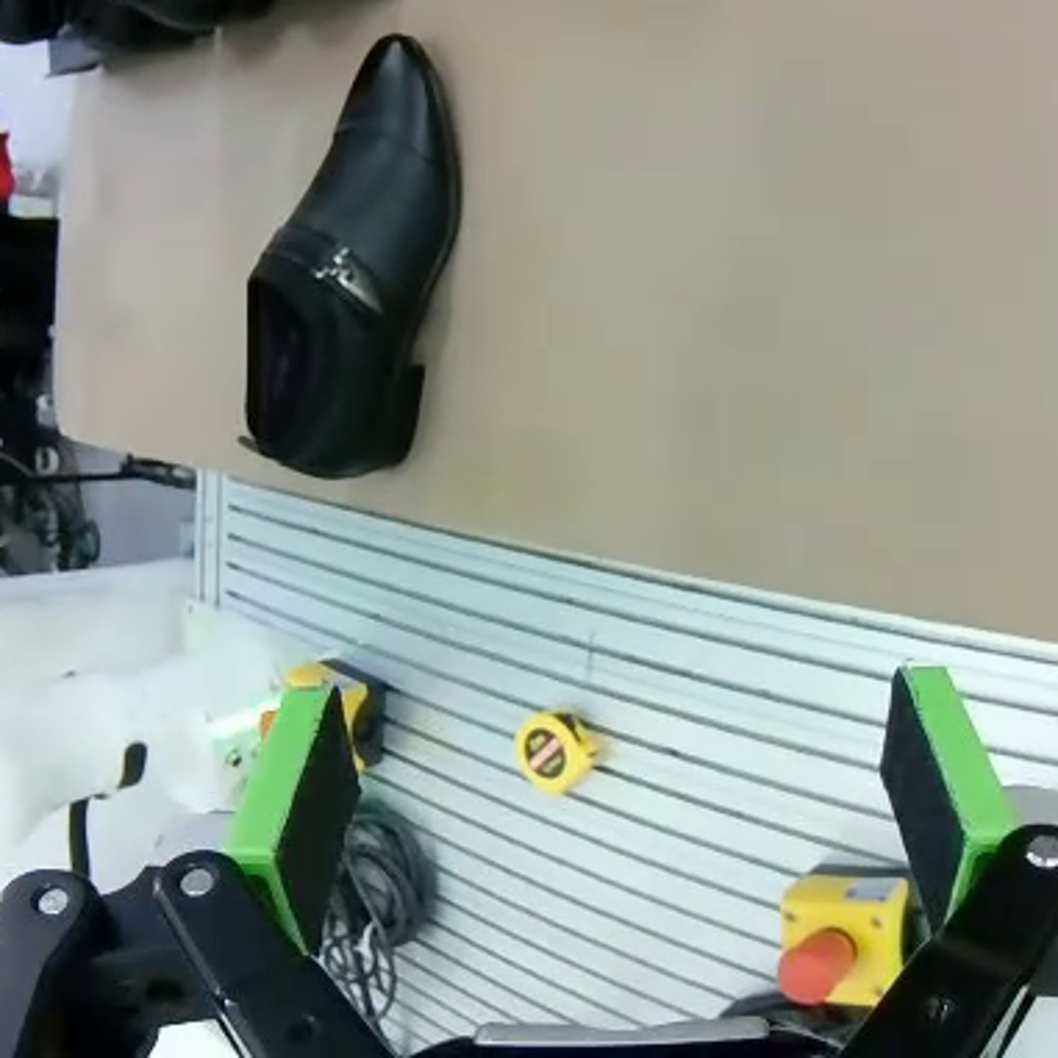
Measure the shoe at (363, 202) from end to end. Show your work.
True size: about 27.2 cm
Edges: (307, 474), (398, 36)
Apparent size = sqrt((398 - 307)^2 + (474 - 36)^2) = 447 px
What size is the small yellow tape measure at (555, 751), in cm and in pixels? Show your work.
True size: about 6.0 cm
Edges: (525, 721), (582, 778)
Apparent size = sqrt((582 - 525)^2 + (778 - 721)^2) = 81 px
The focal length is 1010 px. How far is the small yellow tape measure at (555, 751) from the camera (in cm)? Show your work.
Distance from the camera = focal length * true size / apparent size = 1010 * 6.0 / 81 = 74.8 cm
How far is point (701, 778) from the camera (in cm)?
66.5
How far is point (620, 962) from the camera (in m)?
0.710
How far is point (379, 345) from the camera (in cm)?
56.7
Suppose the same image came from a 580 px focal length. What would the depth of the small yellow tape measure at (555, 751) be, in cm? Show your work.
Distance from the camera = focal length * true size / apparent size = 580 * 6.0 / 81 = 43.0 cm
